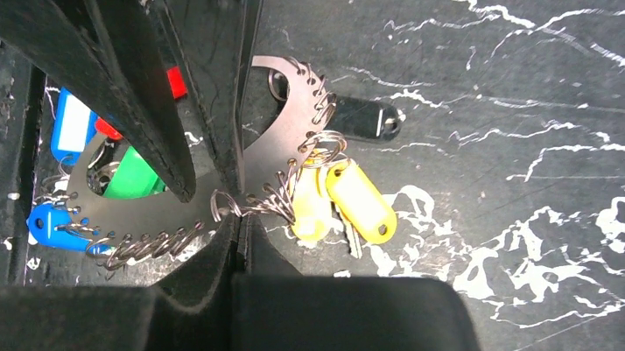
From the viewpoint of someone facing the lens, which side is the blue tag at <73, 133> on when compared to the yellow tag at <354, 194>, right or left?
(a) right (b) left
a
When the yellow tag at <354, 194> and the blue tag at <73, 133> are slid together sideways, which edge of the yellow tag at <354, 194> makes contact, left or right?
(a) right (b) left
b
